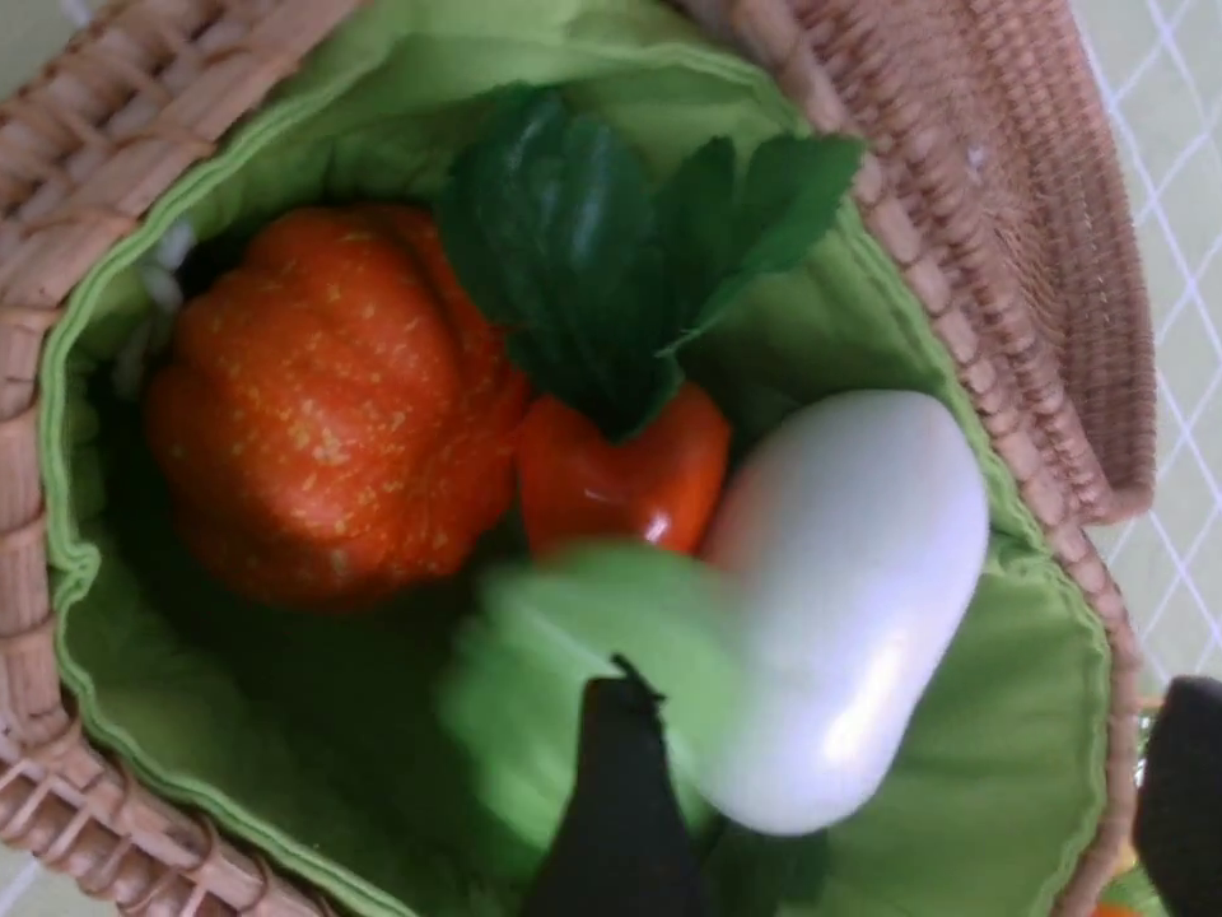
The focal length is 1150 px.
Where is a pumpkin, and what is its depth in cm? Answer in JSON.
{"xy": [334, 396], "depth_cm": 19.3}
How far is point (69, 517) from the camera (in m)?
0.133
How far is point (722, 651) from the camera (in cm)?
21.1
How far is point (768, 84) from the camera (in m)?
0.173
